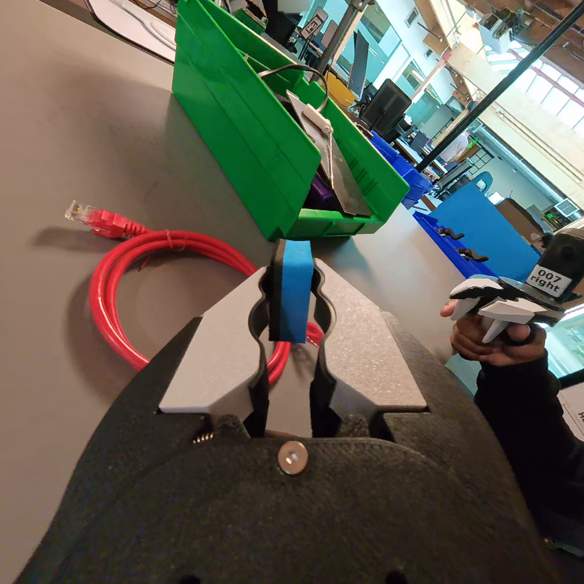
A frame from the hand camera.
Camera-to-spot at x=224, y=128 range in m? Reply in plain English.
From where the picture was taken, the spot at x=224, y=128 is about 0.26 metres away.
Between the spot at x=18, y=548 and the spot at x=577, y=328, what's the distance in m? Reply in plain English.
In the real scene, the spot at x=18, y=548 and the spot at x=577, y=328 are separated by 6.02 metres, point to point.
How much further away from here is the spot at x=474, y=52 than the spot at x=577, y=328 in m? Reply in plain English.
Relative to the camera, the spot at x=474, y=52 is deeper than the spot at x=577, y=328 by 0.91 metres.
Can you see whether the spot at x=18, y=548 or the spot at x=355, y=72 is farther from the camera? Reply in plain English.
Of the pair the spot at x=18, y=548 and the spot at x=355, y=72, the one farther out is the spot at x=355, y=72.
